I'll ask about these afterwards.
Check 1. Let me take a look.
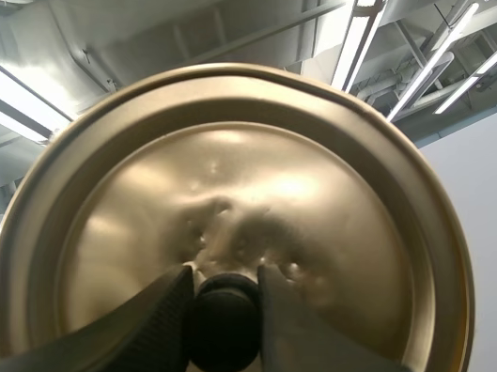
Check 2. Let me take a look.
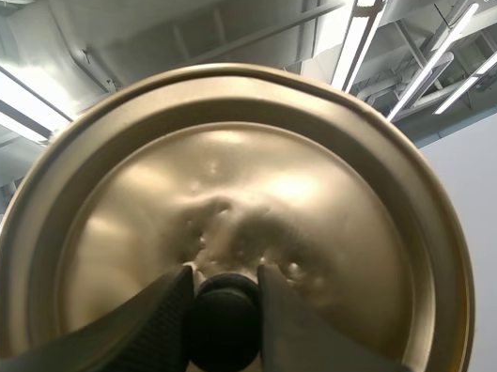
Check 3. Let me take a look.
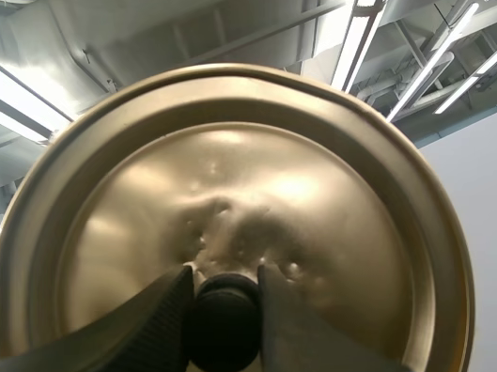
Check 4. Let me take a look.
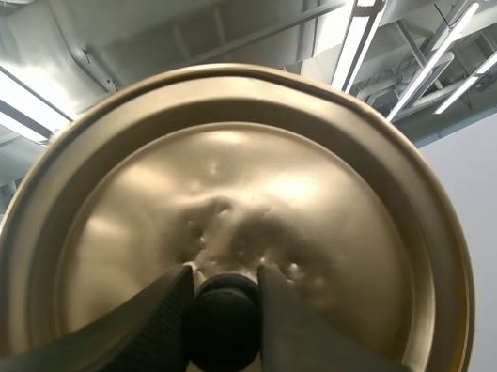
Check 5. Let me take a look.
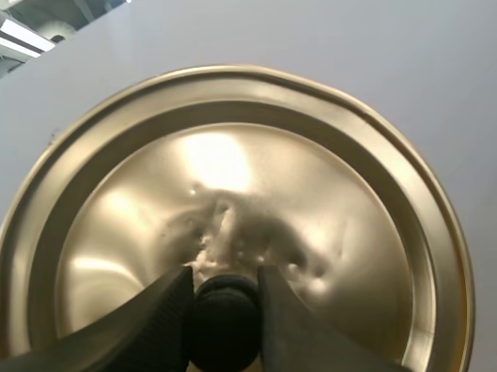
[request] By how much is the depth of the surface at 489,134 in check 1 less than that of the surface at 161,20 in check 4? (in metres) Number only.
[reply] 1.54
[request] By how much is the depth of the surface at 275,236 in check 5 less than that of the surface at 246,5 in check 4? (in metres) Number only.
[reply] 1.99
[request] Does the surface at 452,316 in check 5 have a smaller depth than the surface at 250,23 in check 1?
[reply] Yep
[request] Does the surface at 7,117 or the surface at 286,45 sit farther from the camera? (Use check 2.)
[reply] surface at 286,45
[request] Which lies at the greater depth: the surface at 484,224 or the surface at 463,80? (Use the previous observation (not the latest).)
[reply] surface at 463,80
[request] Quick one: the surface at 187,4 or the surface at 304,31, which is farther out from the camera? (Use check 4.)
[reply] surface at 304,31
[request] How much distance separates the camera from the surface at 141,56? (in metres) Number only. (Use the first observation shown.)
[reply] 2.24
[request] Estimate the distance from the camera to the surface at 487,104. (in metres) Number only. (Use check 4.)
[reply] 4.60
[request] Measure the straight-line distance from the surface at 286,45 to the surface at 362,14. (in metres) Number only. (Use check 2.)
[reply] 1.43
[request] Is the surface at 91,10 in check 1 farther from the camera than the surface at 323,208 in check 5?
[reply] Yep
